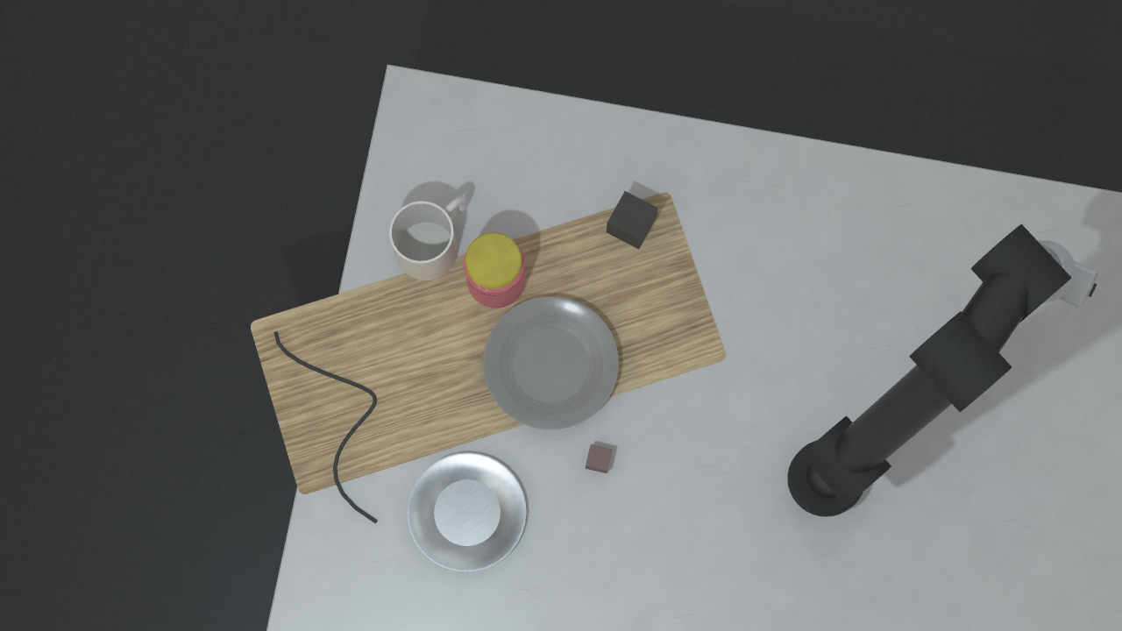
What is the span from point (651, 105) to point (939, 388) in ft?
4.15

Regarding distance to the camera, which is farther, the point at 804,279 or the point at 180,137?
the point at 180,137

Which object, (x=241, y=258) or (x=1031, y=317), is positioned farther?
(x=241, y=258)

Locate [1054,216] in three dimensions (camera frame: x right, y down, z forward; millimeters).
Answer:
(647, -131, 2416)

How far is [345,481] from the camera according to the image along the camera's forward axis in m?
2.34

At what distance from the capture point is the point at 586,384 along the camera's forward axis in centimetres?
236.1

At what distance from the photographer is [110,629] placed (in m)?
2.91

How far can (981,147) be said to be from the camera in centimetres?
308.0

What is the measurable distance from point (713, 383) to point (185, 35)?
125.6 centimetres

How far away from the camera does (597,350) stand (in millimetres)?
2365

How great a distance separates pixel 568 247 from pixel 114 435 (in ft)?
3.19

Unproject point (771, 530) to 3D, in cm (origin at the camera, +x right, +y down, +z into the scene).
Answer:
(26.7, 27.2, 232.9)

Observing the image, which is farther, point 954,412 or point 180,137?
point 180,137

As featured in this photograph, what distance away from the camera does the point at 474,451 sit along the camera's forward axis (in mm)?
2350

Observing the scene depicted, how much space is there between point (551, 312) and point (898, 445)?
52.1 cm

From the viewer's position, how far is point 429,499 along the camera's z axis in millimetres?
2329

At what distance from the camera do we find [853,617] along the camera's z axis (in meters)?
2.31
